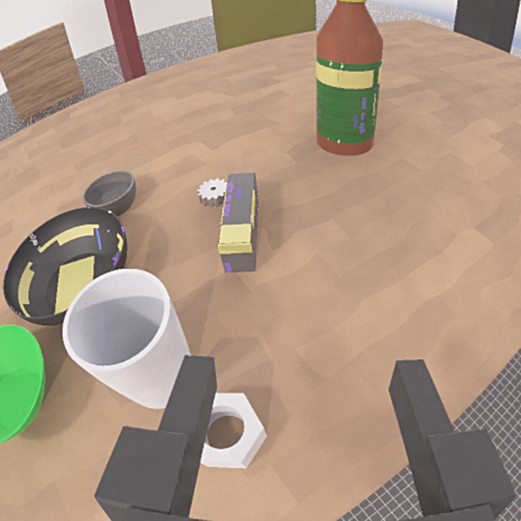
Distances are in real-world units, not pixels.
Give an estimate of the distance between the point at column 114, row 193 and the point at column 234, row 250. 17cm
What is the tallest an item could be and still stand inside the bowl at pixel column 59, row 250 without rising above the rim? 3cm
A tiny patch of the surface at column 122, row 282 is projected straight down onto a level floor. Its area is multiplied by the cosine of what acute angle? 88 deg
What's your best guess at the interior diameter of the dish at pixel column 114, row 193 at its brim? 5cm
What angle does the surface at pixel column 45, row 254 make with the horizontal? 47 deg
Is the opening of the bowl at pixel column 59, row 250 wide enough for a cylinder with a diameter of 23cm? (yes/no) No
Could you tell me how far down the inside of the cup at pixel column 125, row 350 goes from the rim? 7cm
